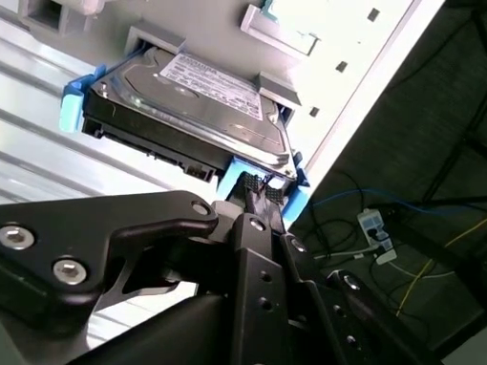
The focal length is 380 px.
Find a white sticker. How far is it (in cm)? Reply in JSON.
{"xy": [239, 95], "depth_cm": 23.4}
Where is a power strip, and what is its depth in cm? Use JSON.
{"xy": [370, 219], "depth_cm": 129.2}
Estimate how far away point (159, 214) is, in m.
0.103
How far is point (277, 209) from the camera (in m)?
0.152
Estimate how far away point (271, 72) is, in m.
0.288
